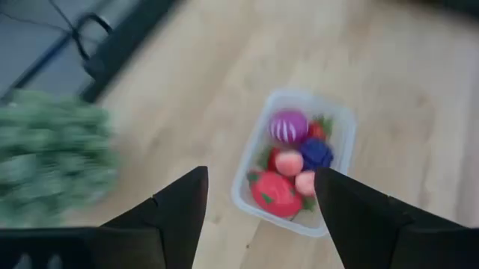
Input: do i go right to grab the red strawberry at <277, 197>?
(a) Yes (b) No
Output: (a) Yes
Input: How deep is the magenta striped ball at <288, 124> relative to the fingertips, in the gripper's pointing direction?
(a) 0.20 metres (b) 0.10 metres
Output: (a) 0.20 metres
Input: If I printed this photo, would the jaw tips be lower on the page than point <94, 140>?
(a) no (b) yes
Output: (b) yes
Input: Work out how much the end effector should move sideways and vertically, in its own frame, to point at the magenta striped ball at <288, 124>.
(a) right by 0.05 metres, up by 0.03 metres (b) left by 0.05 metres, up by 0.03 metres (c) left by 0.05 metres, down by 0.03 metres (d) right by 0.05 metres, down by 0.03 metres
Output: (d) right by 0.05 metres, down by 0.03 metres
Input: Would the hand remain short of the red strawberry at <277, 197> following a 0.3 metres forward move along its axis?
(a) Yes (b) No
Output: (b) No
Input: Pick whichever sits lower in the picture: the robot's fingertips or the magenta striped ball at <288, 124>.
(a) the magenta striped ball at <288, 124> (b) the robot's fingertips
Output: (b) the robot's fingertips
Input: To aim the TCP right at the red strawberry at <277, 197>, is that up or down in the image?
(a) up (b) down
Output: (b) down
